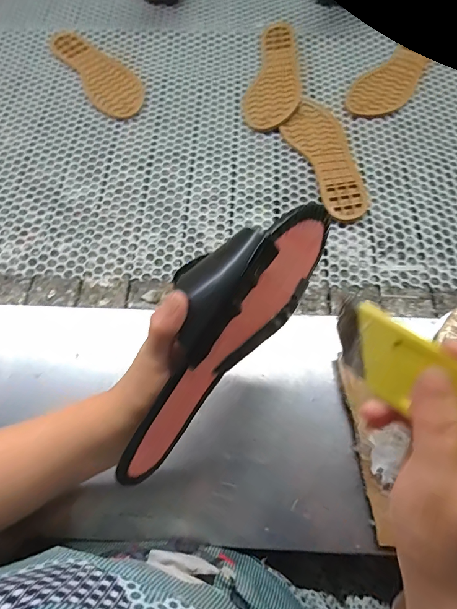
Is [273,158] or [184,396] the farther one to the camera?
[273,158]

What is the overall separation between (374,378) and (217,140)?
501 millimetres

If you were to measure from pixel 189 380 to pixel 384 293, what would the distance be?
32.7 centimetres

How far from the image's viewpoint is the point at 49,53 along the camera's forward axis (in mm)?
690

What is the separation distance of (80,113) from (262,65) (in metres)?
0.328

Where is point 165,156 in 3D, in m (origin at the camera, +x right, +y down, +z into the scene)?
(-0.099, -0.233, 0.584)

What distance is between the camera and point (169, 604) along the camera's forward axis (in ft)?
0.681

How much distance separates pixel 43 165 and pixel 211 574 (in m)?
0.592

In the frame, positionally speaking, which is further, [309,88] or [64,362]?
[309,88]

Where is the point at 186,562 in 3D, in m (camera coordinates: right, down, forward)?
(-0.036, 0.223, 0.320)

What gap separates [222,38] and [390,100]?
1.093ft

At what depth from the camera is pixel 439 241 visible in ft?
1.655

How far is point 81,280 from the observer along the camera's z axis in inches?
19.46

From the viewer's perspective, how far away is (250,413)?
0.405 meters

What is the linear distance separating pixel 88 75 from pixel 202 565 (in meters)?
0.756

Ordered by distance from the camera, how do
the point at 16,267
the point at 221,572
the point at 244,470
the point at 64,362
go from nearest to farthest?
the point at 221,572 → the point at 244,470 → the point at 64,362 → the point at 16,267

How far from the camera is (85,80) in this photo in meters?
0.656

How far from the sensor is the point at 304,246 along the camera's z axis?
27.8 cm

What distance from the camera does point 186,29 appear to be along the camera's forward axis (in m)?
0.711

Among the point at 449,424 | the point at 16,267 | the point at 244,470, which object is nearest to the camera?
the point at 449,424

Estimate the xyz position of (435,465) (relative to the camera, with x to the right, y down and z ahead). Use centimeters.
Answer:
(10.3, 8.0, 18.4)

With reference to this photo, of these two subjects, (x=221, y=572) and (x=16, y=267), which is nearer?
(x=221, y=572)

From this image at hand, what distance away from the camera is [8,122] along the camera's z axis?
0.622 m
